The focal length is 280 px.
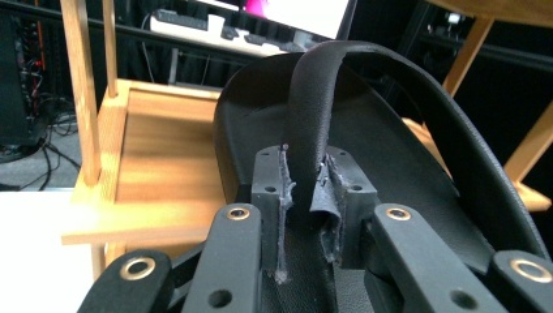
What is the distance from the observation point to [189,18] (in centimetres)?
145.1

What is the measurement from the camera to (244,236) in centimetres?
6.4

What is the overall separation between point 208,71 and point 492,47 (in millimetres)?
1647

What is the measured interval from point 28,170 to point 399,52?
184.2 cm

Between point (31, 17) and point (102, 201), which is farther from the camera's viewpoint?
point (31, 17)

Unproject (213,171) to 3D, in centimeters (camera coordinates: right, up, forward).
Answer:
(-4.6, -1.1, 20.7)

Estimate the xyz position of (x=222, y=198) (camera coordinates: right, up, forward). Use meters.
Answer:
(-0.034, -0.027, 0.178)

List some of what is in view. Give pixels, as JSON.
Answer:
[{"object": "sole", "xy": [411, 153]}]

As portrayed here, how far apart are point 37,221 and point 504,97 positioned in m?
1.403

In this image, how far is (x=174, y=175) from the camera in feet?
0.621

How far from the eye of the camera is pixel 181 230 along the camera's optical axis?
14.8 centimetres

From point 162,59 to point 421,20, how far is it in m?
1.485

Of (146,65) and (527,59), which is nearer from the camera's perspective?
(527,59)

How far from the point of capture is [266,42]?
154.1 centimetres

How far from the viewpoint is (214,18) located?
1409mm

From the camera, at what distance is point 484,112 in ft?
3.688

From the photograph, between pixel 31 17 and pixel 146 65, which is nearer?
pixel 31 17

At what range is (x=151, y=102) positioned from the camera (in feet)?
0.930
